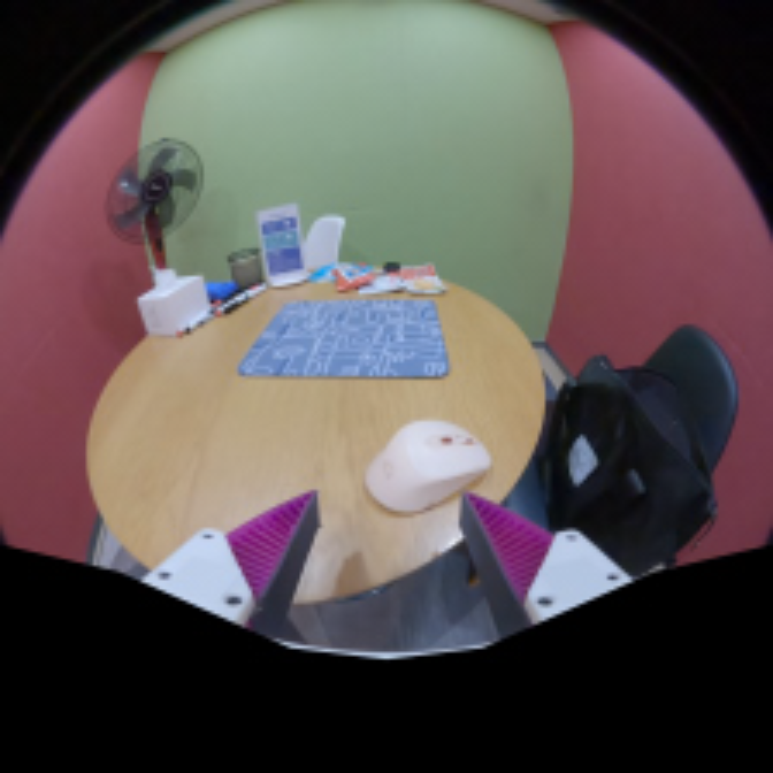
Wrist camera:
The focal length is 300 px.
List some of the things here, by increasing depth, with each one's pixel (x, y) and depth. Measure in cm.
- white computer mouse: [426, 464], 23.3 cm
- blue mouse pad: [405, 339], 45.1 cm
- white tissue box: [174, 301], 48.1 cm
- white sign stand: [281, 229], 60.5 cm
- red snack packet: [343, 281], 63.4 cm
- dark mesh pen holder: [246, 267], 64.0 cm
- white chair: [322, 243], 106.9 cm

